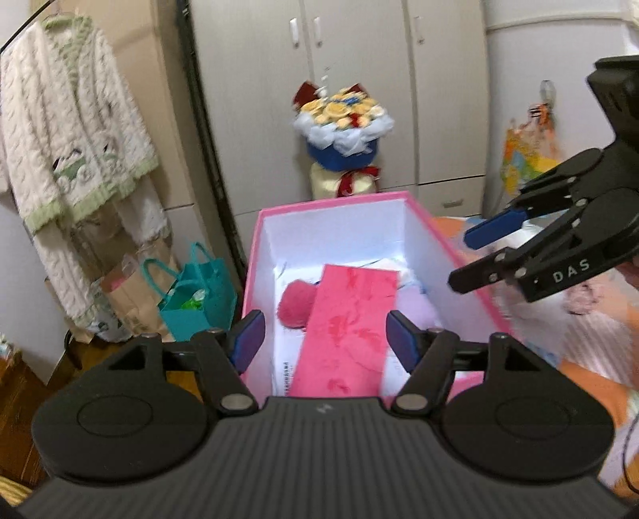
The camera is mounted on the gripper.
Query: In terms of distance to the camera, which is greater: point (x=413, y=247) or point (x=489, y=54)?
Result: Point (x=489, y=54).
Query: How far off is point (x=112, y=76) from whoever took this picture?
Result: 67.1 cm.
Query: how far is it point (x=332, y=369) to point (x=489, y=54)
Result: 127.2 cm.
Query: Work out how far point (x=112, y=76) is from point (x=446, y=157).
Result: 124.5 cm.
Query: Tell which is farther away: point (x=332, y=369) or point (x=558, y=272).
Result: Point (x=332, y=369).
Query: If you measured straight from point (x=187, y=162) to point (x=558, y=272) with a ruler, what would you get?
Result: 116.7 cm.
